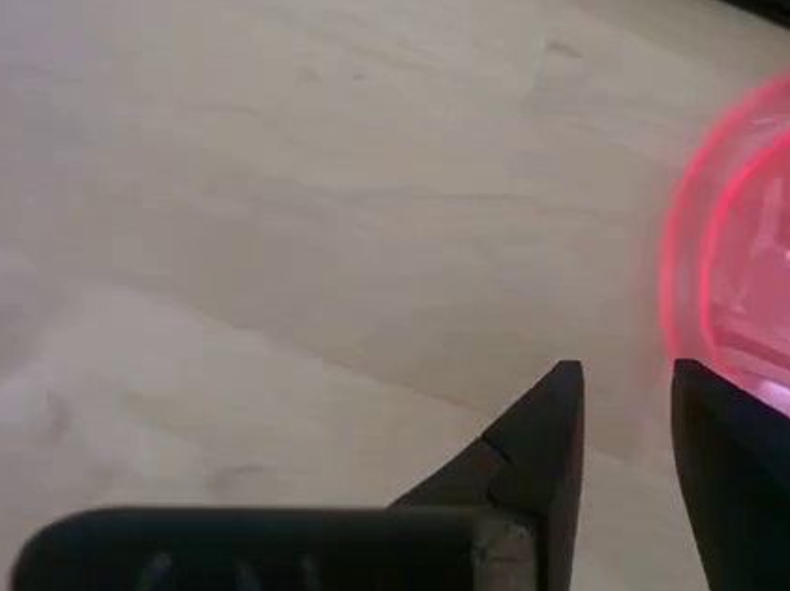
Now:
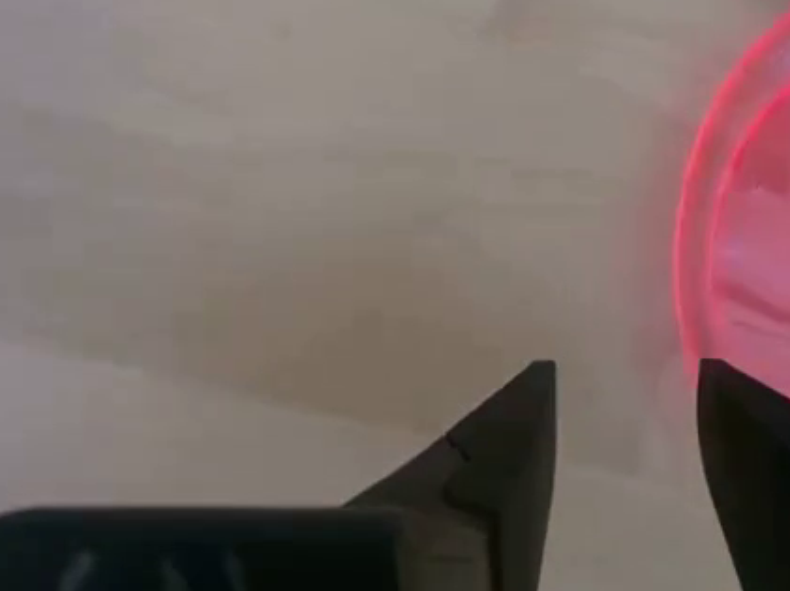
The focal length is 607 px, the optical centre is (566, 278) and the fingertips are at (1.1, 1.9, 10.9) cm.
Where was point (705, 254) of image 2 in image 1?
[699, 285]
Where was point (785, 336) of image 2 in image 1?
[778, 366]
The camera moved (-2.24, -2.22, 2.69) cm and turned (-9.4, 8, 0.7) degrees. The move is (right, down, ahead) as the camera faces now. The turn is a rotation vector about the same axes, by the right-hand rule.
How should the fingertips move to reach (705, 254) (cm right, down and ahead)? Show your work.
Match in image 1: (699, 285)
Lens distortion: small
Corrected for the turn = (699, 285) rotated by (9.4, -8, -0.7) degrees = (613, 184)
Parallax in x = 613 - 705 = -92 px
Pixels from centre = 613 - 566 = 47 px
Depth = (focal length × move right - pixels from centre × move ahead) / parallax = (607 × (-2.24) - 47 × 2.69) / (-92) = (-1359.68 - 126.43) / (-92) = -1486.11 / (-92) = 16.2 cm
Right of the camera = (x - centre x) × depth / focal length = (705 - 566) × 16.2 / 607 = 3.7 cm
Down from the camera = (y - centre y) × depth / focal length = (254 - 278) × 16.2 / 607 = -0.6 cm
From the fingertips = (right, down, depth) - fingertips = (3.7, -0.6, 16.2) - (1.1, 1.9, 10.9) = (2.6, -2.5, 5.3) cm
If I closed now, would that point be between the fingertips? no
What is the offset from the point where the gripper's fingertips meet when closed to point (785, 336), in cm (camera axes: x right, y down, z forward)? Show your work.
Match in image 1: (778, 366)
Lens distortion: small
Corrected for the turn = (778, 366) rotated by (9.4, -8, -0.7) degrees = (685, 262)
Parallax in x = 685 - 785 = -100 px
Pixels from centre = 685 - 566 = 119 px
Depth = (focal length × move right - pixels from centre × move ahead) / parallax = (607 × (-2.24) - 119 × 2.69) / (-100) = (-1359.68 - 320.11) / (-100) = -1679.79 / (-100) = 16.8 cm
Right of the camera = (x - centre x) × depth / focal length = (785 - 566) × 16.8 / 607 = 6.1 cm
Down from the camera = (y - centre y) × depth / focal length = (336 - 278) × 16.8 / 607 = 1.6 cm
From the fingertips = (right, down, depth) - fingertips = (6.1, 1.6, 16.8) - (1.1, 1.9, 10.9) = (5.0, -0.3, 5.9) cm
If I closed now, would that point be between the fingertips? no
